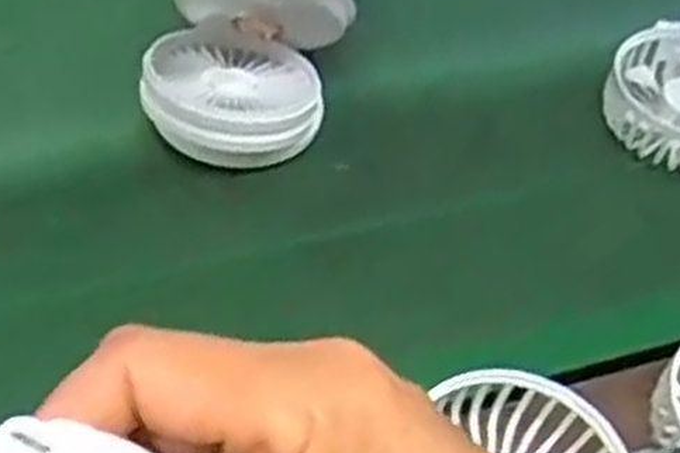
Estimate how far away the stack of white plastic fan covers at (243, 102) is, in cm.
55.6
